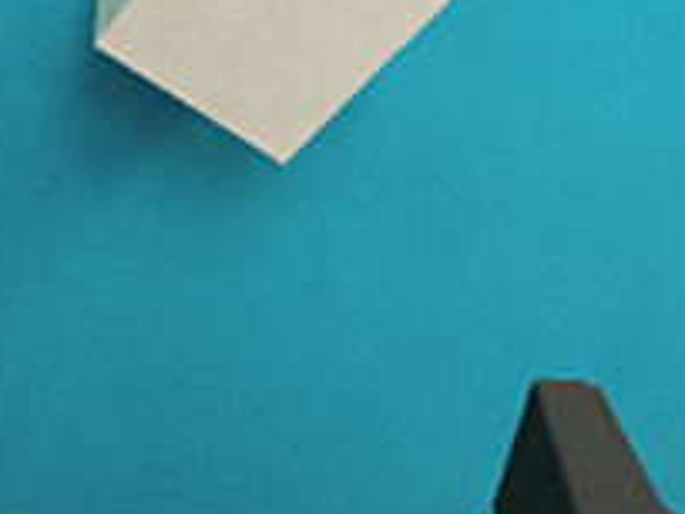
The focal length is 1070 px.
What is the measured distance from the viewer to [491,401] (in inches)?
14.05

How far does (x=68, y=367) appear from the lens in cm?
32.2

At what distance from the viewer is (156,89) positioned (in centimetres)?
26.0

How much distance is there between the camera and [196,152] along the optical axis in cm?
27.5

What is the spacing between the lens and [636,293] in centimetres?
33.1
